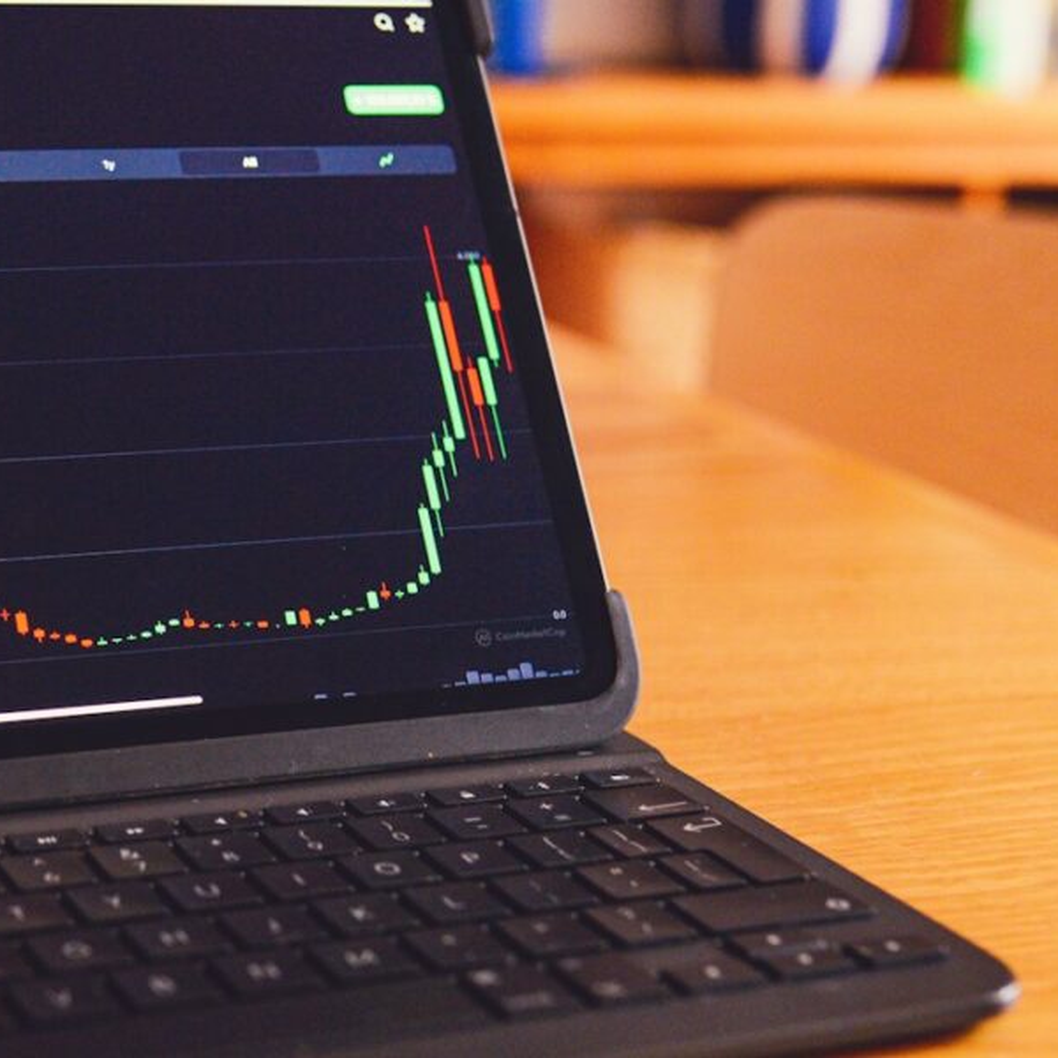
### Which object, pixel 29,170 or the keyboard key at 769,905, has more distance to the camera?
Pixel 29,170.

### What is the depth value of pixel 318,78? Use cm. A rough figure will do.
About 69 cm.

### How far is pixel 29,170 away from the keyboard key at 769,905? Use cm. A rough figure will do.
About 22 cm.

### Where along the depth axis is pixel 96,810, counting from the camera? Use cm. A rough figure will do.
About 60 cm.

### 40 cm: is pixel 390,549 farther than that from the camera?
Yes.

